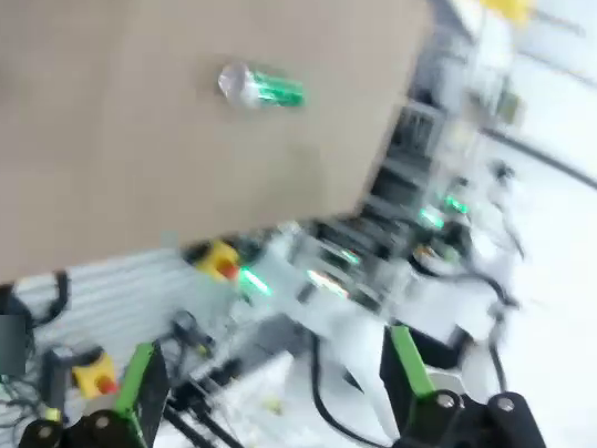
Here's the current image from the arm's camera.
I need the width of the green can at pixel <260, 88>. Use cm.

4.8 cm.

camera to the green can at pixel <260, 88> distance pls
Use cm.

48.0 cm.

